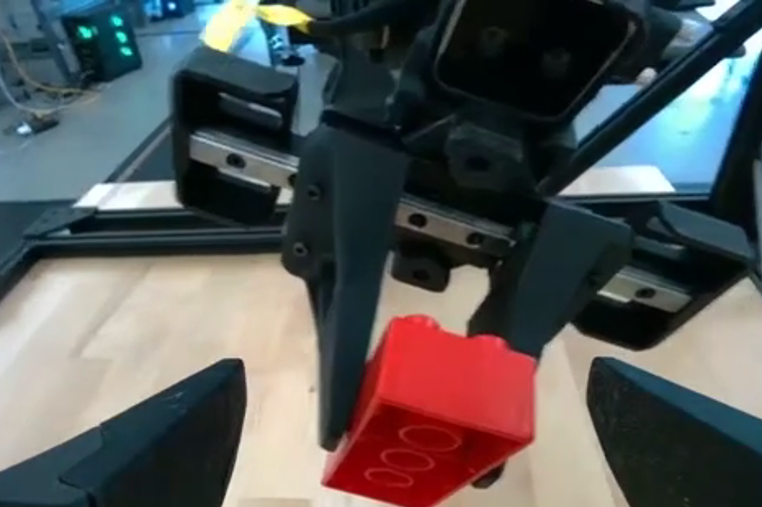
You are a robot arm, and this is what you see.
For a student exercise: find the displacement, in the gripper frame, from the fingertips to the red block located at column 437, row 416. No need to be exact. Answer in a sentence. -> 3 millimeters right, 0 millimeters down and 9 millimeters back to get there.
